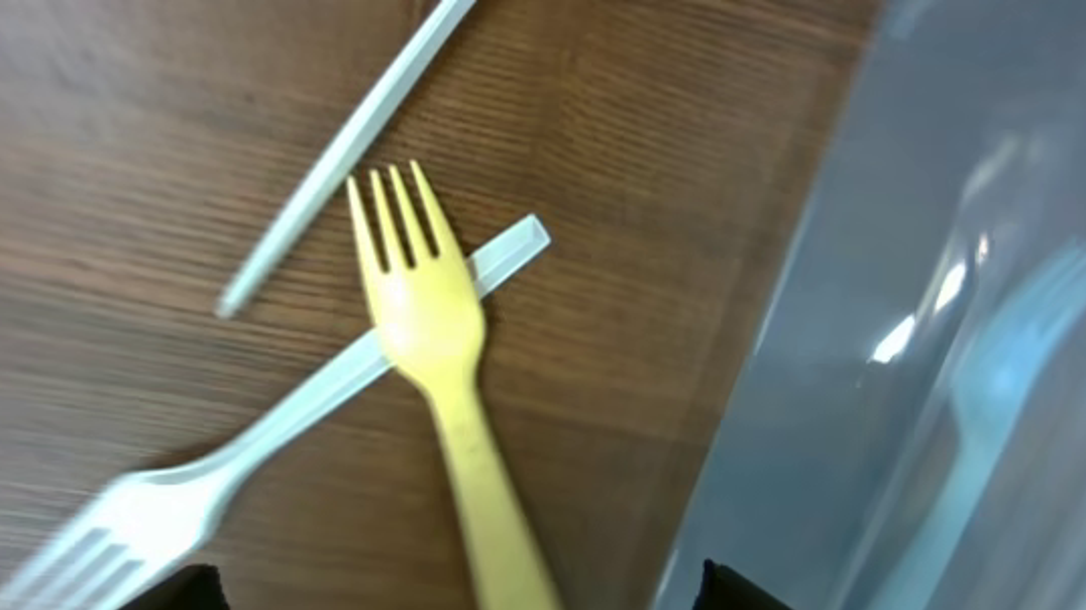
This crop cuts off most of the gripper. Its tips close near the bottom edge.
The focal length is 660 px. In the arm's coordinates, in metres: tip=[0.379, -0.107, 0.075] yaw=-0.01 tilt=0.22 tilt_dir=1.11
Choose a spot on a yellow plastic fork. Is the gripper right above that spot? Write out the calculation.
Yellow plastic fork: pixel (418, 289)
Where the gripper would land: (431, 411)
Gap right in the image ≈ -0.003 m
Gap up in the image ≈ 0.033 m
Image right, in the arm's axes = (cos(yaw), sin(yaw)) = (cos(-0.01), sin(-0.01)) = (1.000, -0.010)
Image up, in the arm's axes = (-sin(yaw), cos(yaw)) = (0.010, 1.000)
Move = gap right × image right + gap up × image up = -0.003 × (1.000, -0.010) + 0.033 × (0.010, 1.000) = (-0.003, 0.033) m
Goal = tip + move = (0.379, -0.107) + (-0.003, 0.033) = (0.376, -0.074) m
Distance to move = √((-0.003)² + 0.033²) = 0.033 m
Lined up (within 0.02 m)? 0.033 ≥ 0.02, so no
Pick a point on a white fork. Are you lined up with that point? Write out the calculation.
White fork: pixel (150, 518)
Where the gripper would land: (431, 411)
Gap right in the image ≈ -0.075 m
Gap up in the image ≈ -0.028 m
Image right, in the arm's axes = (cos(yaw), sin(yaw)) = (cos(-0.01), sin(-0.01)) = (1.000, -0.010)
Image up, in the arm's axes = (-sin(yaw), cos(yaw)) = (0.010, 1.000)
Move = gap right × image right + gap up × image up = -0.075 × (1.000, -0.010) + (-0.028) × (0.010, 1.000) = (-0.075, -0.027) m
Goal = tip + move = (0.379, -0.107) + (-0.075, -0.027) = (0.304, -0.134) m
Distance to move = √((-0.075)² + (-0.027)²) = 0.080 m
Lined up (within 0.02 m)? 0.080 ≥ 0.02, so no
